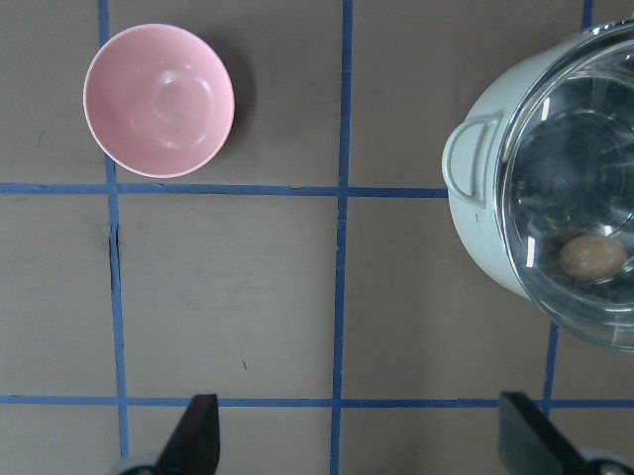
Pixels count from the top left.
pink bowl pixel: 158,99
